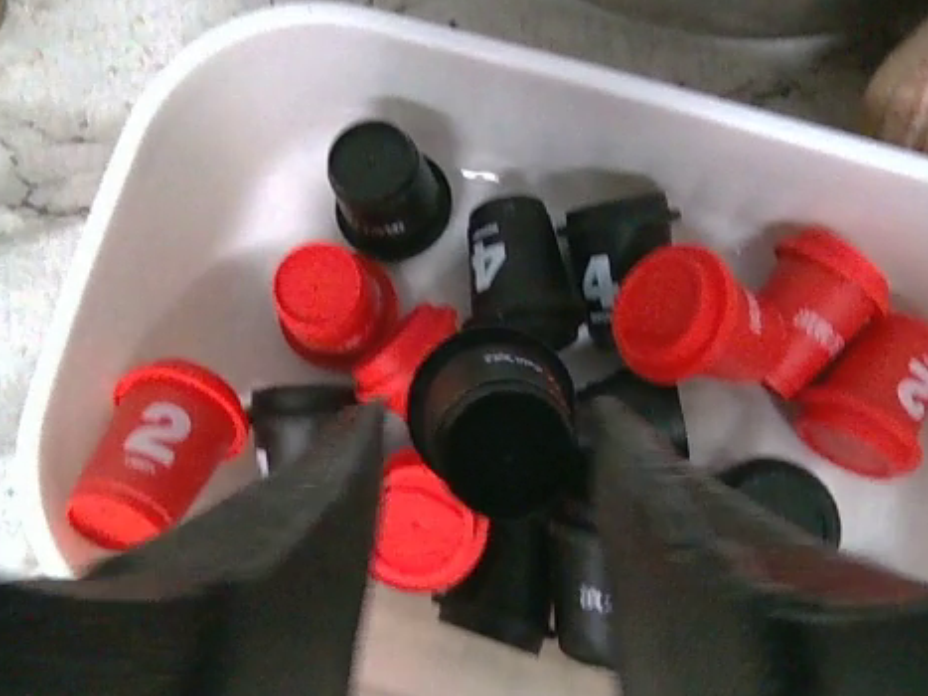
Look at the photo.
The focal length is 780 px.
**Suppose you drive the end effector forward by 4.7 cm. Would you still come up short of the white container at 213,185?**
Yes

**What's the straight-line gap from fingertip to the red coffee capsule at 179,420? Measure in centimetres. Tell me briefly.**
8.5 cm from the fingertips.

**Tell me whether the white container at 213,185 sits left of the fingers.**
Yes

